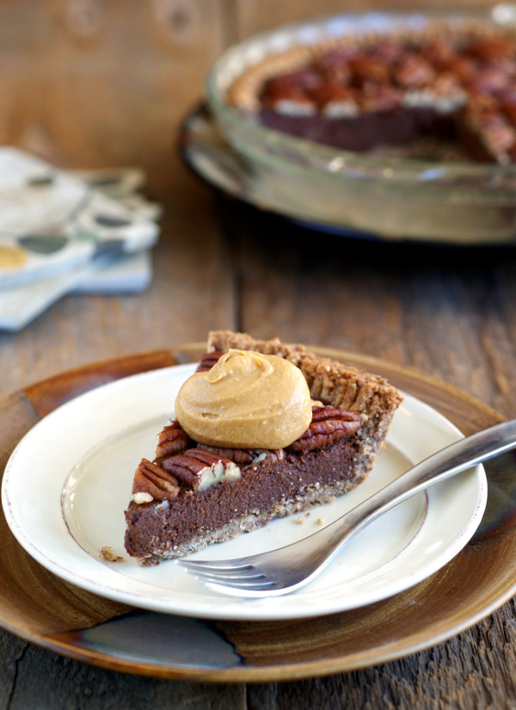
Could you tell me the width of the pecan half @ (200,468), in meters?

0.015 m.

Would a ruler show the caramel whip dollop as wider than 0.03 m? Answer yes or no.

Yes.

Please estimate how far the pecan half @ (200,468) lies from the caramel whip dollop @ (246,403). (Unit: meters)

0.030 m.

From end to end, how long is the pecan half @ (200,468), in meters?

0.029 m.

